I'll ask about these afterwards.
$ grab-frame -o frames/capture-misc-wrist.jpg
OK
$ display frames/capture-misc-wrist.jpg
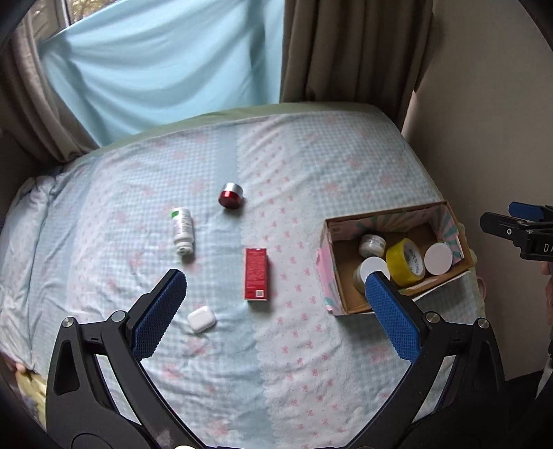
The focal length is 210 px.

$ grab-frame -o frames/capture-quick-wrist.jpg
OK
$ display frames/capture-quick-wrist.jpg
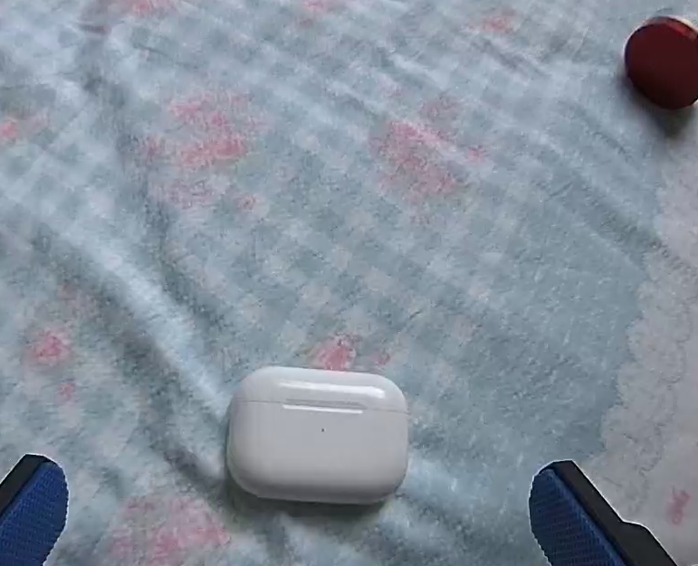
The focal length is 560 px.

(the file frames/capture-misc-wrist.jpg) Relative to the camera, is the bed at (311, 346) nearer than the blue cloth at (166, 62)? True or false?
true
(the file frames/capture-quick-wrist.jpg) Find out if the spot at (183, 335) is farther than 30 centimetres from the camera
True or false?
false
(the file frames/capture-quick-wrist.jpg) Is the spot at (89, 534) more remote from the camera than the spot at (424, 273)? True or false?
false
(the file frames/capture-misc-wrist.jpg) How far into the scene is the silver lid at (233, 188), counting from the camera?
51.2 centimetres
